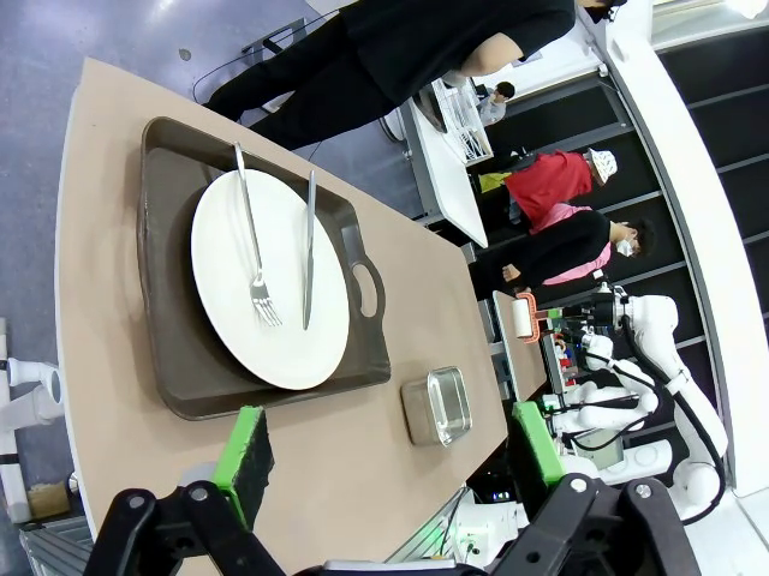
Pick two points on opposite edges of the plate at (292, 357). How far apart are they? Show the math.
True size: about 25.1 cm
Opposite edges: (226, 173), (312, 386)
Apparent size = sqrt((312 - 226)^2 + (386 - 173)^2) = 230 px
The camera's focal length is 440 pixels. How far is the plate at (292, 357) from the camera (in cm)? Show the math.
Depth = focal length * true size / apparent size = 440 * 25.1 / 230 = 48.0 cm
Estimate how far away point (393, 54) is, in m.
1.02
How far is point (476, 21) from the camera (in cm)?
92.3
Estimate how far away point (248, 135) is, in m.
0.54
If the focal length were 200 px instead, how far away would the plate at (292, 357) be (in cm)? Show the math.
Depth = focal length * true size / apparent size = 200 * 25.1 / 230 = 21.8 cm
